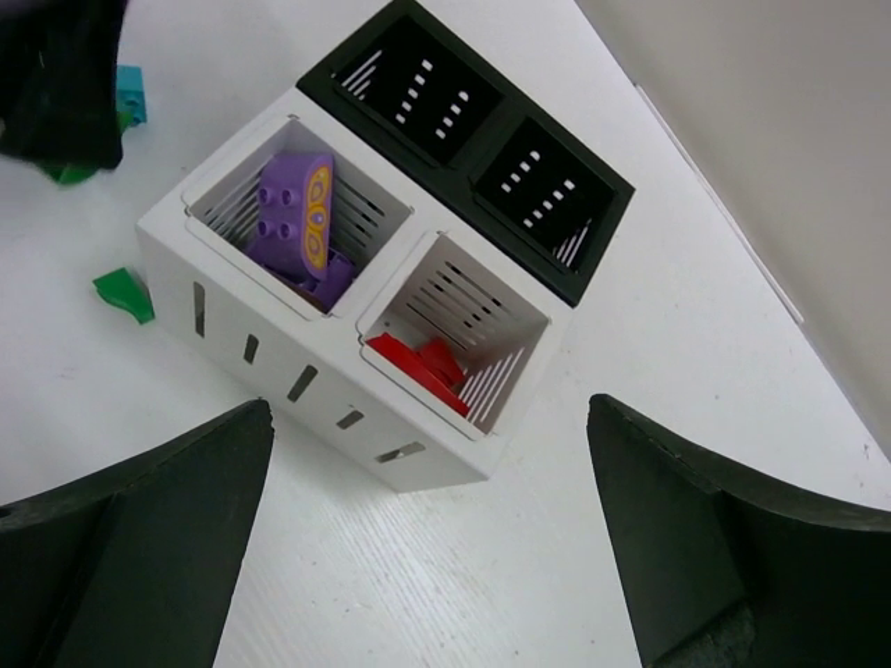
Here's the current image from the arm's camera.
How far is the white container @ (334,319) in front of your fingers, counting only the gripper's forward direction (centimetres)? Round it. ~8cm
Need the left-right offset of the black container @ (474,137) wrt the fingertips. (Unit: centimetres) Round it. Right: 2cm
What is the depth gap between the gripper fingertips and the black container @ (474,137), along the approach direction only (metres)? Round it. ~0.20m
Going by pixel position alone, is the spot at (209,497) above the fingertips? No
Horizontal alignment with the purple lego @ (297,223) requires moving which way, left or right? Left
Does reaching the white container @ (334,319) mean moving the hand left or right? Left
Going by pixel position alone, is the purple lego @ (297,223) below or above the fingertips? Above
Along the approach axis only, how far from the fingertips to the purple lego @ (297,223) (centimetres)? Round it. ~13cm
